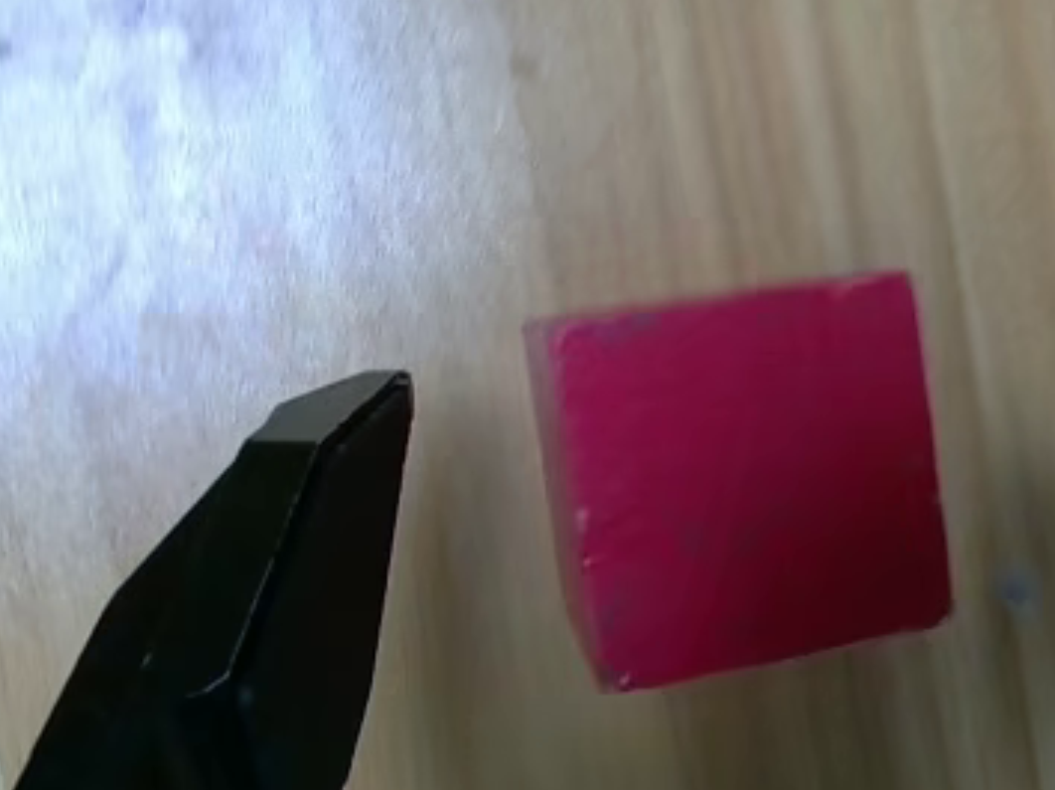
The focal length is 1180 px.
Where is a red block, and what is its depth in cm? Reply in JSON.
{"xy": [743, 478], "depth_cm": 12.0}
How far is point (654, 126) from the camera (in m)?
0.162
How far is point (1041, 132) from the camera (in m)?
0.172
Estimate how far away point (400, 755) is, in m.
0.157
